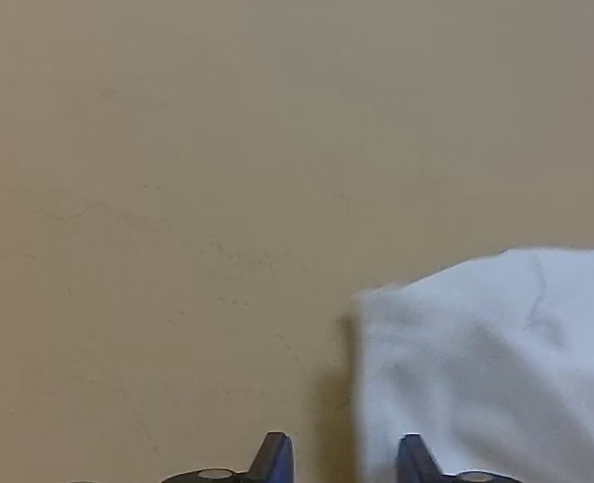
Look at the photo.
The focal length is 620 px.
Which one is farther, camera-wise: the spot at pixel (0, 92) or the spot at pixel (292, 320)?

The spot at pixel (0, 92)

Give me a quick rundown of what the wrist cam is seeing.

The view is mostly a plain tan surface with some faint scuffs and marks. A piece of white fabric lies at the lower right, and two dark gripper fingertips poke in along the bottom edge.

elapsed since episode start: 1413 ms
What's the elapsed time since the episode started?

It's been 1413 ms since the episode started.

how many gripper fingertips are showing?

Two

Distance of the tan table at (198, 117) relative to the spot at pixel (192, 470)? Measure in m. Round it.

0.17 metres

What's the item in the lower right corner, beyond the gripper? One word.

Cloth

